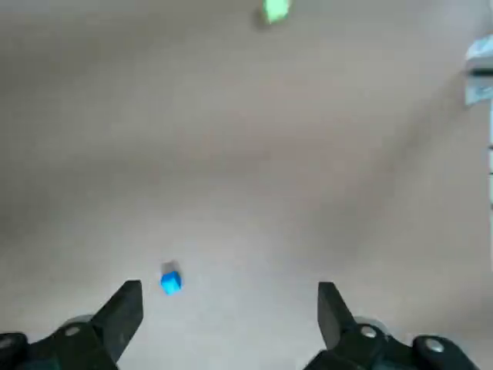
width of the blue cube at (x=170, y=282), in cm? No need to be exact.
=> 3 cm
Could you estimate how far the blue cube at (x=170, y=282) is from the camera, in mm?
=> 387 mm
